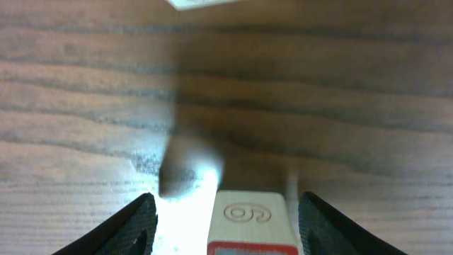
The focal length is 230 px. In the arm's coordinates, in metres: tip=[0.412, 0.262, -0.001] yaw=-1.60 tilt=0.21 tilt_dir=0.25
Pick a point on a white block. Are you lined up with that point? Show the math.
White block: pixel (250, 229)
Spot straight below the gripper: (223, 210)
Gap right in the image ≈ 0.011 m
Gap up in the image ≈ 0.003 m
Image right, in the arm's axes = (cos(yaw), sin(yaw)) = (cos(-1.60), sin(-1.60)) = (-0.029, -1.000)
Image up, in the arm's axes = (-sin(yaw), cos(yaw)) = (1.000, -0.029)
Move = gap right * image right + gap up * image up = 0.011 * (-0.029, -1.000) + 0.003 * (1.000, -0.029) = (0.003, -0.011) m
Goal = tip + move = (0.412, 0.262) + (0.003, -0.011) = (0.415, 0.251) m
Length of the move = sqrt(0.003^2 + (-0.011)^2) = 0.011 m
Lined up (within 0.02 m)? 0.011 < 0.02, so yes
